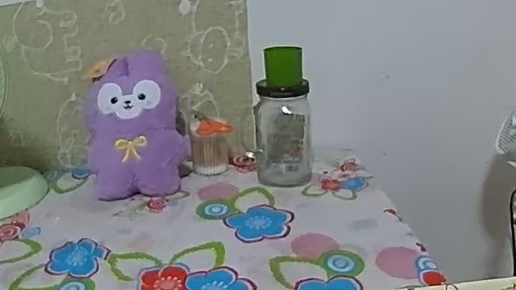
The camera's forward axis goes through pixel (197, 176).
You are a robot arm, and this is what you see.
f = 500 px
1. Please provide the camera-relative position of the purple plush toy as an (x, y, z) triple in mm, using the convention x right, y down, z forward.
(-76, -51, 670)
